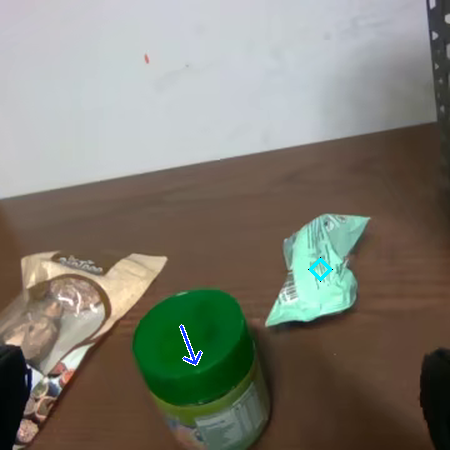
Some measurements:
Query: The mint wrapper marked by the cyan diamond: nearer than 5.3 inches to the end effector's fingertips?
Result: no
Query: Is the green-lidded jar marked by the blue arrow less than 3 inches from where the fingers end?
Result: no
